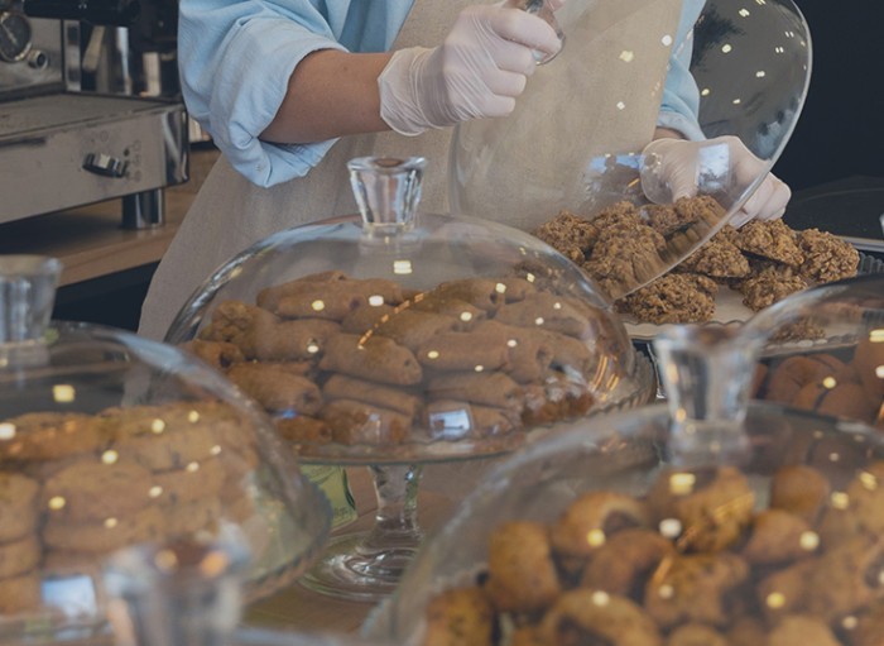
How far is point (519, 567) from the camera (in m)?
1.061
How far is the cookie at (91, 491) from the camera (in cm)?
112.1
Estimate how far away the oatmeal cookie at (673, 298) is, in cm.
175.8
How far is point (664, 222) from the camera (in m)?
1.645
